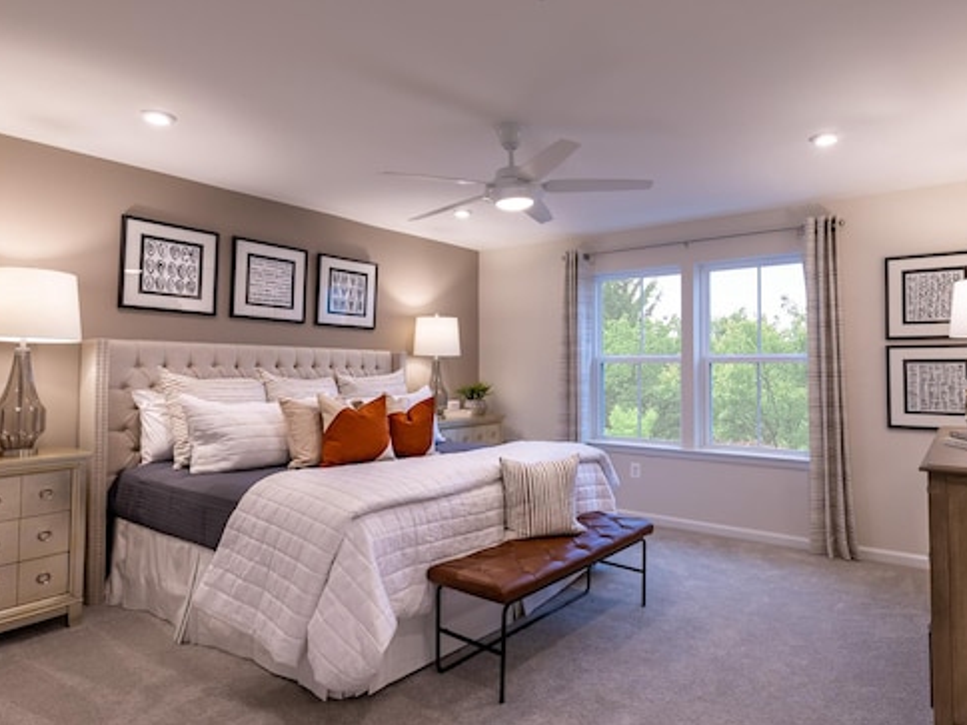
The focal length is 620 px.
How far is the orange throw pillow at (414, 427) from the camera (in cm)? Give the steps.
Opposite edges: (419, 401), (419, 456)
Physical size ≈ 32.4 cm
Apparent size = 456 - 401 = 55 px
Distance from the camera = focal length * physical size / apparent size = 620 * 32.4 / 55 = 365.2 cm
